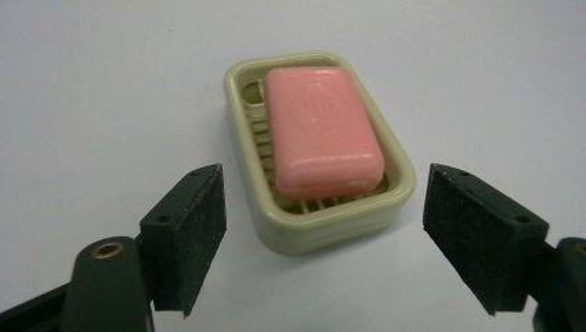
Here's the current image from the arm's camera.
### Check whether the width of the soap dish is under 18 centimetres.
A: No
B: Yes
B: Yes

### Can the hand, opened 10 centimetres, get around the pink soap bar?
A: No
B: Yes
B: Yes

